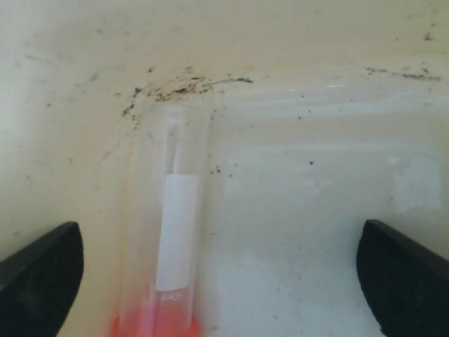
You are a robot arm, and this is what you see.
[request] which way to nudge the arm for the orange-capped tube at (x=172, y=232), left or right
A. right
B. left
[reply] B
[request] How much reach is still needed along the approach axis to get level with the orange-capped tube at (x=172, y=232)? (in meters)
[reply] 0.010 m
